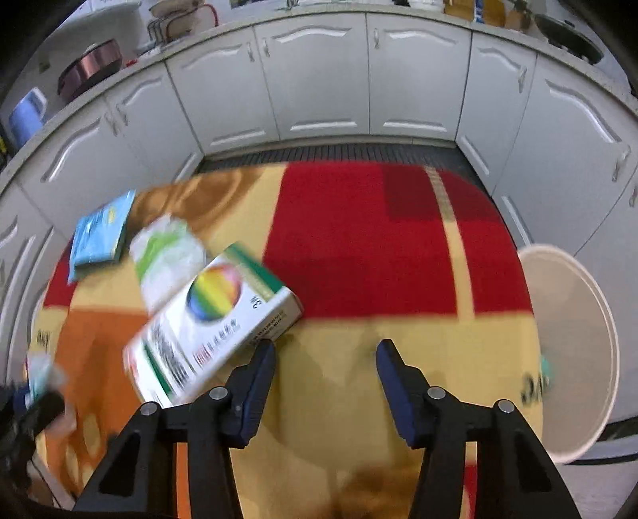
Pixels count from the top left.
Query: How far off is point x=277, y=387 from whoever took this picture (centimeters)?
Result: roughly 11.8 cm
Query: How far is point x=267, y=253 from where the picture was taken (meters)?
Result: roughly 0.161 m
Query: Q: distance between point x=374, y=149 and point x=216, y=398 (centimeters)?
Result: roughly 126.1 cm
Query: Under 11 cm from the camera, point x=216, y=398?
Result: yes
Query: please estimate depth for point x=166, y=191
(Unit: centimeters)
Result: roughly 22.8 cm
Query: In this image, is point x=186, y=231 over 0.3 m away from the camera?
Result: no
